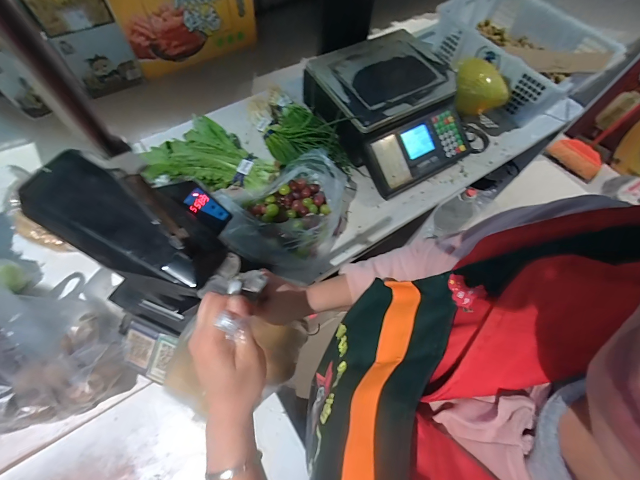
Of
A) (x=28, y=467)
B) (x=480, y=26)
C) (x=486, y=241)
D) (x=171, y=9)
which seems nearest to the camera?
(x=486, y=241)

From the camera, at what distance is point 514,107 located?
2.905ft

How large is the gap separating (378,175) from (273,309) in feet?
1.627

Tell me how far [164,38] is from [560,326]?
2.433 metres

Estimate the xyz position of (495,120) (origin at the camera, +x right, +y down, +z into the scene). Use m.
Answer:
(0.528, -0.362, 0.916)

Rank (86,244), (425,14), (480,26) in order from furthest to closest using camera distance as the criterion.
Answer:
(425,14) > (480,26) > (86,244)

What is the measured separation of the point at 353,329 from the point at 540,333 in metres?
0.227

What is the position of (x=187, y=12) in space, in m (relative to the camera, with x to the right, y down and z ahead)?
(-0.798, -1.375, 1.835)

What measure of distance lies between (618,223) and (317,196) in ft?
2.015

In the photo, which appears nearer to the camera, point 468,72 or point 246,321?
point 246,321

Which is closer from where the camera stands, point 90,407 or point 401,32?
point 90,407

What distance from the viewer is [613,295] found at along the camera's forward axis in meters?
0.169

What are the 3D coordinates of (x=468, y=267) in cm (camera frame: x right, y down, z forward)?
(12.7, 2.4, 26.1)

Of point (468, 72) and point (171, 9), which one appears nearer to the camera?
point (468, 72)

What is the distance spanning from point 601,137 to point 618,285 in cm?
197.2

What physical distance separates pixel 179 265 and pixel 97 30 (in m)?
2.053

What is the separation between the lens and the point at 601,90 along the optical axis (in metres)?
1.542

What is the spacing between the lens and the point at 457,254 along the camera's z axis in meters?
0.340

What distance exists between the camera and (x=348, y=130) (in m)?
0.777

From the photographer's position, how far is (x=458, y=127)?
830mm

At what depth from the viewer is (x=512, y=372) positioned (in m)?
0.192

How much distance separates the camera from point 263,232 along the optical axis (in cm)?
65.2

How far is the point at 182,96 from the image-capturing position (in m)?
2.171
